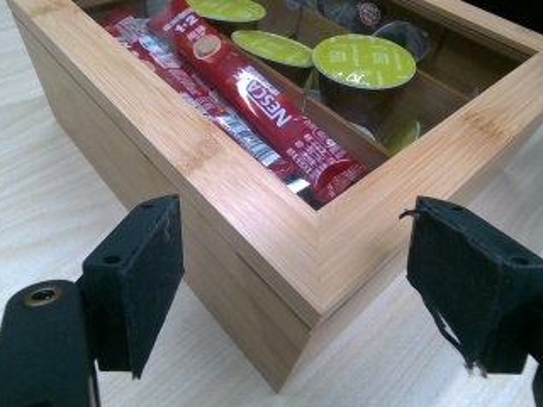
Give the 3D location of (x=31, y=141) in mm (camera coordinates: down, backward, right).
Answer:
(-41, -239, -158)

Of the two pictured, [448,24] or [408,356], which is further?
[448,24]

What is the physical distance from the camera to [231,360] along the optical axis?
16.7cm

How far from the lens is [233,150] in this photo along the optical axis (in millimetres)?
128

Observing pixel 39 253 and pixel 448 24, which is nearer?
pixel 39 253

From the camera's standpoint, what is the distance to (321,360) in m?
0.17

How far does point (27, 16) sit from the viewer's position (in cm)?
17.6

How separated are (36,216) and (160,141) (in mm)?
124

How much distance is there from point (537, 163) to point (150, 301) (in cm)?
30.7

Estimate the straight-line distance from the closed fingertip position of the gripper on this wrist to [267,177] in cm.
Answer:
2.0

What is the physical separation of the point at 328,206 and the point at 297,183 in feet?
0.15

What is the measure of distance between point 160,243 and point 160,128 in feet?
0.20

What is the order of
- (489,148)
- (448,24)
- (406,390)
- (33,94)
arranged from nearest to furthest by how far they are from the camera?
(489,148) → (406,390) → (448,24) → (33,94)

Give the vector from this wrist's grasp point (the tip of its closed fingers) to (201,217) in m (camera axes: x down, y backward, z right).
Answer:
(-0.003, -0.011, -0.032)

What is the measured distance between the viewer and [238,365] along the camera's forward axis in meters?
0.17

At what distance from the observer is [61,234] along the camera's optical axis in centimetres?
19.8

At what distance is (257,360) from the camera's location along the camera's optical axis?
15.7 cm

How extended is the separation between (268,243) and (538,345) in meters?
0.06

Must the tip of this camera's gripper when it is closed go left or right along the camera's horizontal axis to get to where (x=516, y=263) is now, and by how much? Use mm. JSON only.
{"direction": "right", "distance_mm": 37}

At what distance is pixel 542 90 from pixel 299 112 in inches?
4.57

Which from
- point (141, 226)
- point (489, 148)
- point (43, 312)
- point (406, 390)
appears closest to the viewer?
point (43, 312)

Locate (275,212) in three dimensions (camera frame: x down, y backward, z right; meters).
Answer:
(0.003, -0.113, 0.001)

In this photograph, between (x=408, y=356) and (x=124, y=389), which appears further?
(x=408, y=356)

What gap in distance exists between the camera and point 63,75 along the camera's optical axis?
0.18 metres

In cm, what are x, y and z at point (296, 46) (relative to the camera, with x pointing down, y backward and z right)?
(-9.1, -21.4, 1.4)

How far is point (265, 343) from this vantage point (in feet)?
0.45

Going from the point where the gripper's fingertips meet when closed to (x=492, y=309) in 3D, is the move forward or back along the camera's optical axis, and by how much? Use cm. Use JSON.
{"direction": "back", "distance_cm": 4.5}
